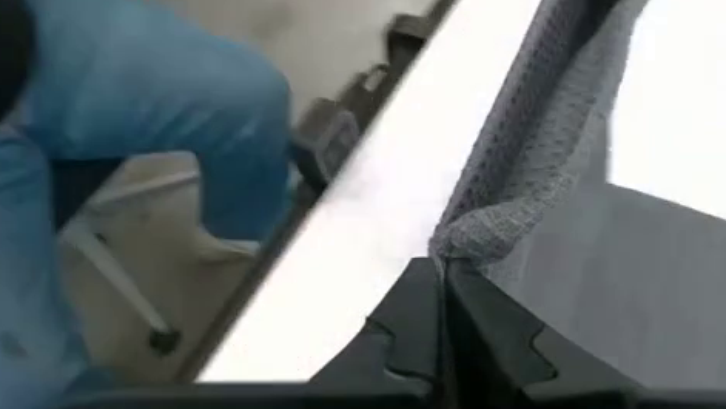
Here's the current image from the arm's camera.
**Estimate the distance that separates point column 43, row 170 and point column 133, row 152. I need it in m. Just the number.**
0.146

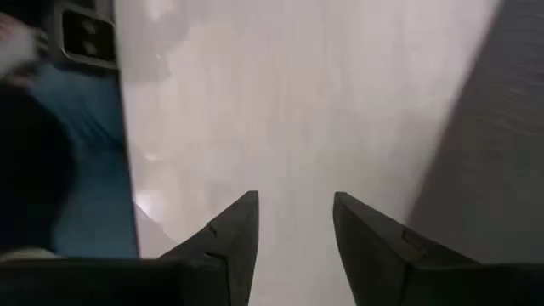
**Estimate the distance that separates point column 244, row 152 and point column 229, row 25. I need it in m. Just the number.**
0.087

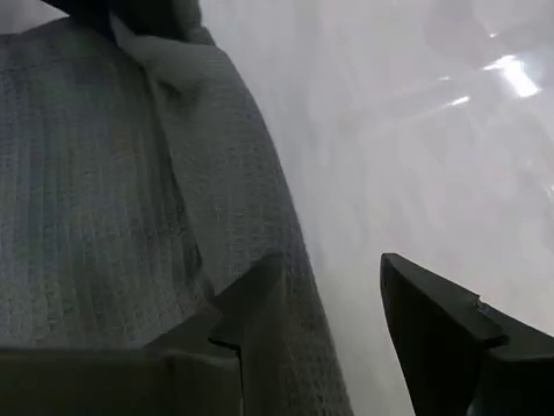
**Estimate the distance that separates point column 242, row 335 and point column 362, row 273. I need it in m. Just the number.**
0.093

